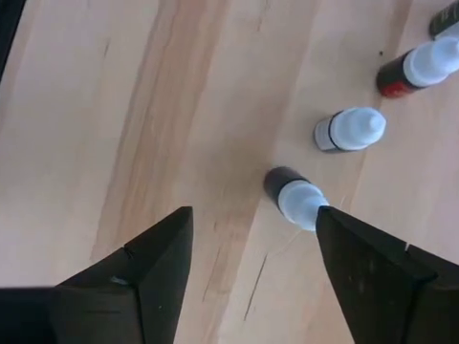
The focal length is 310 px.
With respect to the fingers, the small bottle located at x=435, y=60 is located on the right.
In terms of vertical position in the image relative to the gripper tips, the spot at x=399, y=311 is further down.
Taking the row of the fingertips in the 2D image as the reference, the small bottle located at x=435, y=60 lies above it.
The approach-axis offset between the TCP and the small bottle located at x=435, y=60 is 1.3in.
